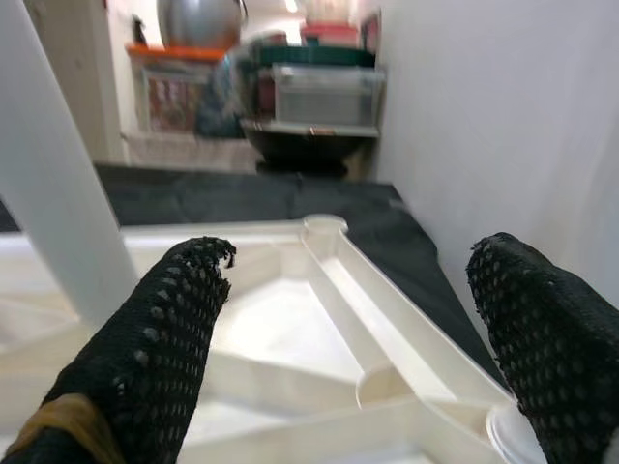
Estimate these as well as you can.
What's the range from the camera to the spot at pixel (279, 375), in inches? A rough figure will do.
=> about 10 in
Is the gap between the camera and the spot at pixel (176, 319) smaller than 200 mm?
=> yes
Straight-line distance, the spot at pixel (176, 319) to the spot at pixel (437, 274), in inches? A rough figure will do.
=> about 16 in
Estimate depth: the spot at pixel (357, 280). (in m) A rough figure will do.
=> about 0.40 m
